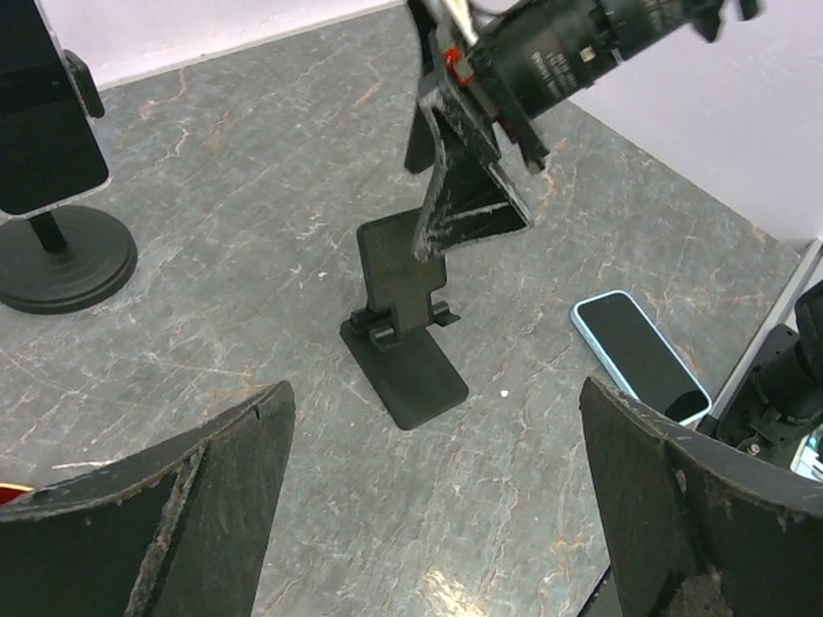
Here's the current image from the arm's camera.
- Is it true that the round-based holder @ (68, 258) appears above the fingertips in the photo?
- Yes.
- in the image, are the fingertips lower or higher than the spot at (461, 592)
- In the image, the fingertips appear higher than the spot at (461, 592).
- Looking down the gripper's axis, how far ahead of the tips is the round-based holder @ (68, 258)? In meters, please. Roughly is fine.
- Approx. 0.24 meters.
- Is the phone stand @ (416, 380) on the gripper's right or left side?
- It's left for the phone stand @ (416, 380).
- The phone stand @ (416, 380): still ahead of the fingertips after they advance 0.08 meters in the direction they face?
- Yes
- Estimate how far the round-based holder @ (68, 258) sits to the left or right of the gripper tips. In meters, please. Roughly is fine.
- It comes to 0.31 meters left.
